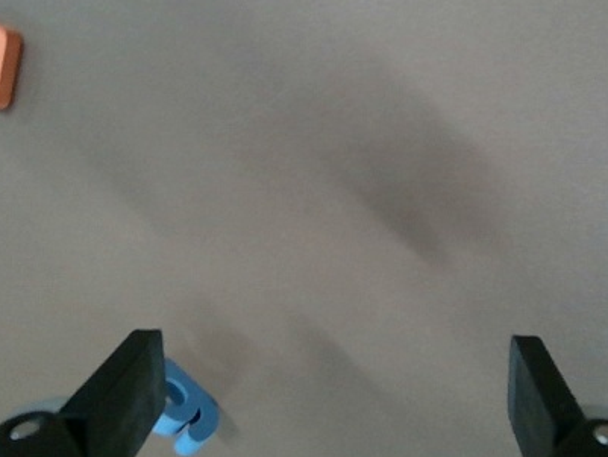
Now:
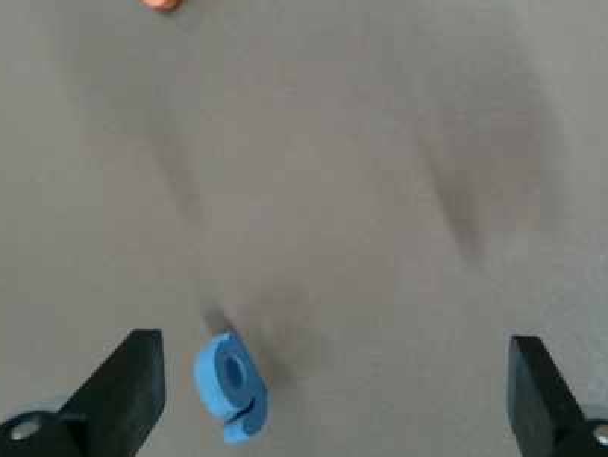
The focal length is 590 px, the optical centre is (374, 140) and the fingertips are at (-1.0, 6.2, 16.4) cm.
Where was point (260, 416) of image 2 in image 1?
[209, 424]
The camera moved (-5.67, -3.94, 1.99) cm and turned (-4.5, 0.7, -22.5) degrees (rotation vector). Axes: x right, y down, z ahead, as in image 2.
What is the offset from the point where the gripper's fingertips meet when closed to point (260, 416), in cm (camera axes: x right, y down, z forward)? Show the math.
In image 1: (209, 424)
Lens distortion: small
Without the rotation = (209, 424) rotated by (4.5, -0.7, 22.5) degrees = (121, 288)
Disparity in x = 121 - 260 = -139 px
Pixels from centre = 121 - 374 = -253 px
Depth = (focal length × move right - pixels from centre × move ahead) / disparity = (590 × (-5.67) - (-253) × 1.99) / (-139) = (-3345.3 - (-503.47)) / (-139) = -2841.83 / (-139) = 20.4 cm
Right of the camera = (x - centre x) × depth / focal length = (260 - 374) × 20.4 / 590 = -3.9 cm
Down from the camera = (y - centre y) × depth / focal length = (416 - 140) × 20.4 / 590 = 9.5 cm
Offset = (right, down, depth) - fingertips = (-3.9, 9.5, 20.4) - (-1.0, 6.2, 16.4) = (-2.9, 3.3, 4.0) cm
Between the fingers? no
